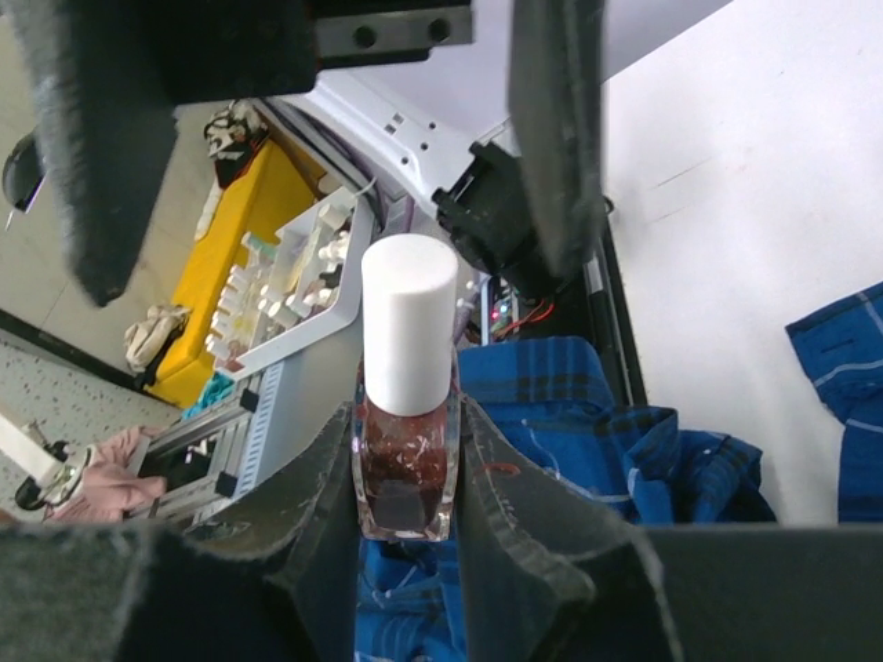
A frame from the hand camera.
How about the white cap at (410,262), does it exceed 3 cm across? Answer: No.
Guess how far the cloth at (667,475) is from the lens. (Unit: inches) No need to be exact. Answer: Close to 11 in.
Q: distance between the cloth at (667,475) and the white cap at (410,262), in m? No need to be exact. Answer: They're about 0.22 m apart.
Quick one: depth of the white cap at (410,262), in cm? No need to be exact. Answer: It's 9 cm away.
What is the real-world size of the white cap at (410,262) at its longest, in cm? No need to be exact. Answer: 3 cm end to end.
